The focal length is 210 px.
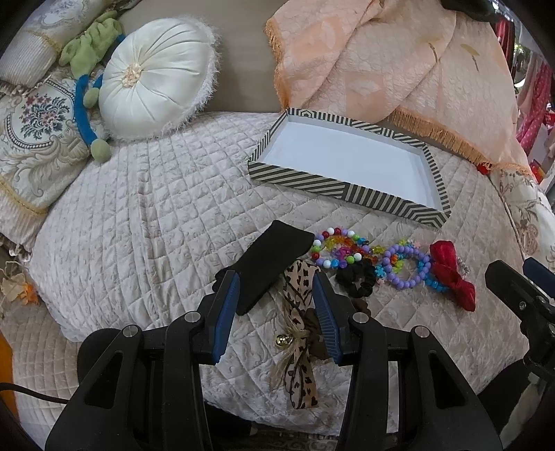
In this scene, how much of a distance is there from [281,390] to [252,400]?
0.030m

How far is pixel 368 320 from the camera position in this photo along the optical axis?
0.241 ft

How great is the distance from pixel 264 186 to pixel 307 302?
0.196m

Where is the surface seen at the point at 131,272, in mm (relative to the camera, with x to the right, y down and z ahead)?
(-187, 59, 231)

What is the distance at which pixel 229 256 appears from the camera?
24.6cm

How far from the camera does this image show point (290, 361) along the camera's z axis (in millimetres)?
160

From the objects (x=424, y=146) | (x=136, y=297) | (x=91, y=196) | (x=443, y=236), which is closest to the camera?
(x=136, y=297)

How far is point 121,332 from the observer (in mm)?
61

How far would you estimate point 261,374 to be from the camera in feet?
0.568

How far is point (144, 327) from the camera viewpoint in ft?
0.647

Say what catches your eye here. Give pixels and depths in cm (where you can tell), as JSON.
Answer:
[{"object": "green plush toy", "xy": [93, 45]}, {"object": "striped tray", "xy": [298, 178], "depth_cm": 29.8}, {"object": "round white cushion", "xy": [156, 76], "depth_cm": 34.9}, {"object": "leopard-print bow", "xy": [298, 312], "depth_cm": 18.3}, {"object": "black band", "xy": [274, 263]}, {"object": "black scrunchie", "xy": [357, 277], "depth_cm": 21.3}]

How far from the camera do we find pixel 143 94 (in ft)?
1.192

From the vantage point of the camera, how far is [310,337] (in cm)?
17.2

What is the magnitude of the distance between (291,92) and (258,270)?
454mm

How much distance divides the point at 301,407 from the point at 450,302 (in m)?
0.223

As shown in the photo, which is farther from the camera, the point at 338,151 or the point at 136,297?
the point at 338,151

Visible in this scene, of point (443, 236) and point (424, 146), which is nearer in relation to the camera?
point (443, 236)

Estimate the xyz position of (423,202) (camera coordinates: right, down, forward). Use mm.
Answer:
(255, -43, 301)
